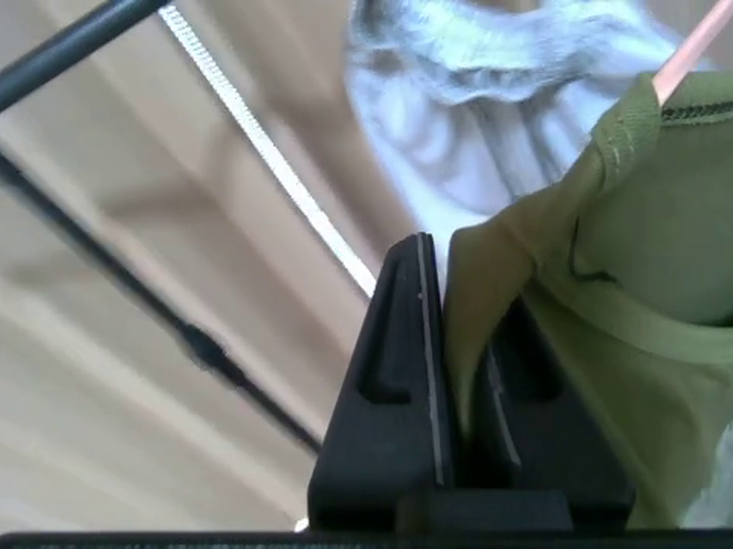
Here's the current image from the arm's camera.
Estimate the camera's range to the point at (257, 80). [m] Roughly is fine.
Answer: 0.64 meters from the camera.
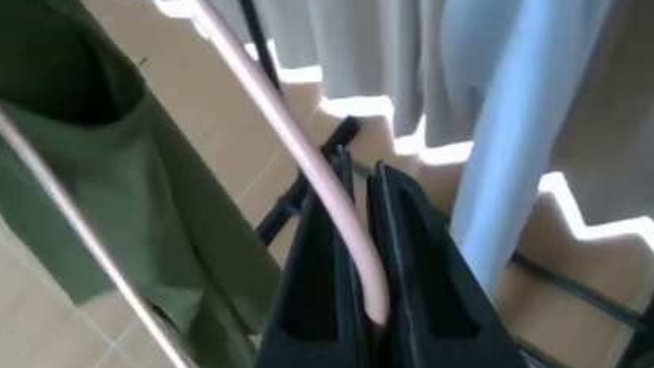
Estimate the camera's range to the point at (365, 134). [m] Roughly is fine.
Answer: 1.22 meters from the camera.
